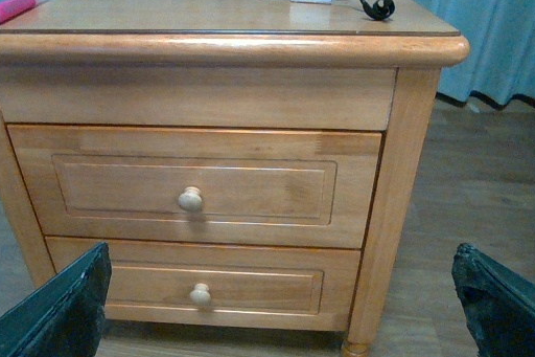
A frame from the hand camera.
(1) Which is nearer to the fingers' tips: the round knob at (x=191, y=197) or the short bright pink marker at (x=7, y=8)?
Solution: The round knob.
(2) How far must the jaws travel forward to reach the level of the drawer at (x=271, y=186)?
Solution: About 28.3 cm.
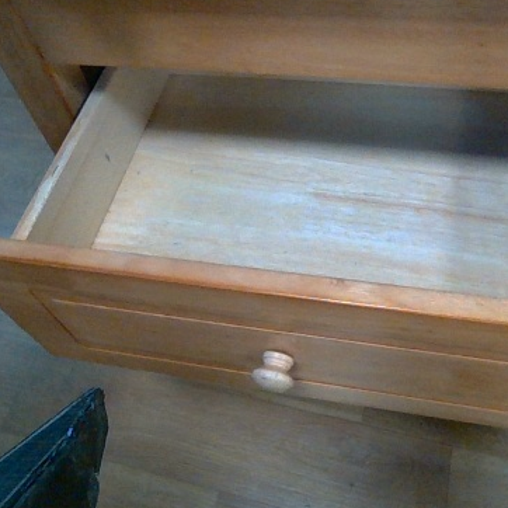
(3) Which is nearer to the fingers' tips: the drawer at (x=406, y=239) or the round knob at (x=274, y=379)?
Solution: The round knob.
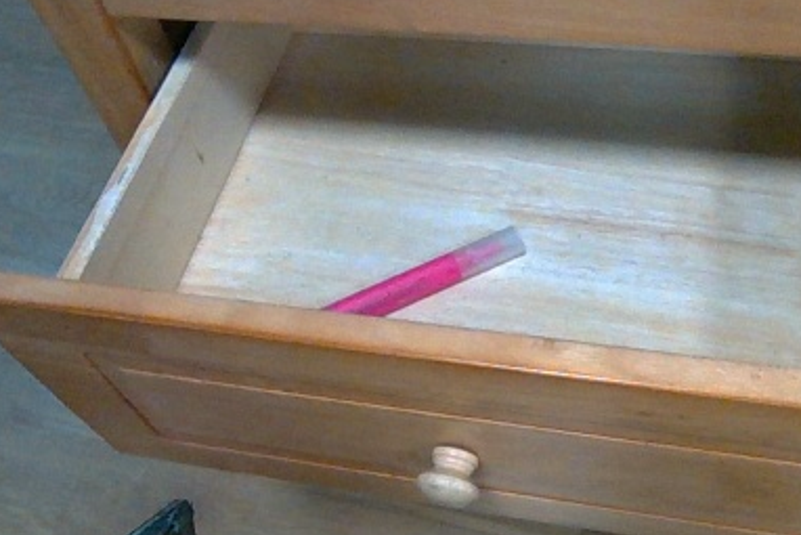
(4) Which is nearer to the fingers' tips: the pink marker at (x=504, y=246) or the round knob at (x=447, y=487)?
Solution: The round knob.
